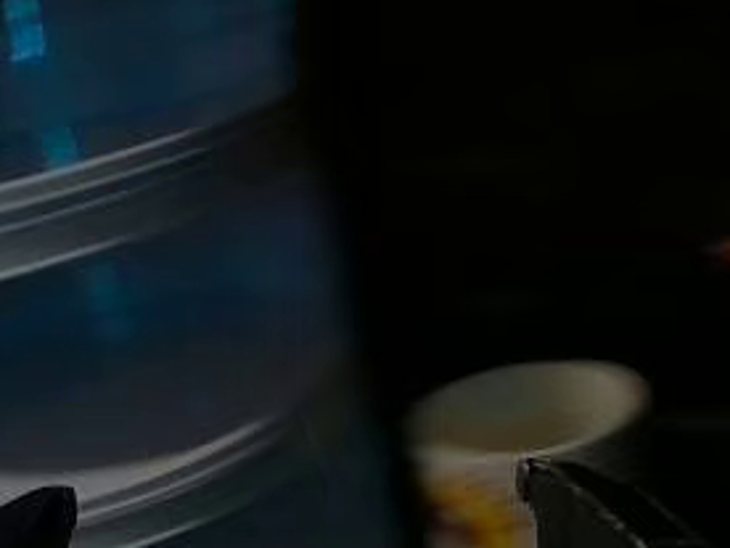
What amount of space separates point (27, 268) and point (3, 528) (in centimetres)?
27.5

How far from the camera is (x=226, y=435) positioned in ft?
1.326

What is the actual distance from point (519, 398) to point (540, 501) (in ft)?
1.176

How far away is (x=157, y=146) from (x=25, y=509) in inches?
11.36

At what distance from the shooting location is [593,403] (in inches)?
18.05

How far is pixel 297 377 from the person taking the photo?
0.444 meters

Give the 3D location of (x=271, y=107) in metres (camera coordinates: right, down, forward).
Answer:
(-0.039, -0.068, 0.438)

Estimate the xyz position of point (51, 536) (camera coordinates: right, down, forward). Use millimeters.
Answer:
(-28, 24, 93)

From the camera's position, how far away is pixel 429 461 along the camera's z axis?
449 mm

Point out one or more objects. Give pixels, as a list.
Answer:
- mug (530, 443)

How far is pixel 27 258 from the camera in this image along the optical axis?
0.350 meters

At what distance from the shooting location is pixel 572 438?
45.5 cm

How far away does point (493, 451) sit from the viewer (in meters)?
0.454

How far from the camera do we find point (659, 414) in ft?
1.530
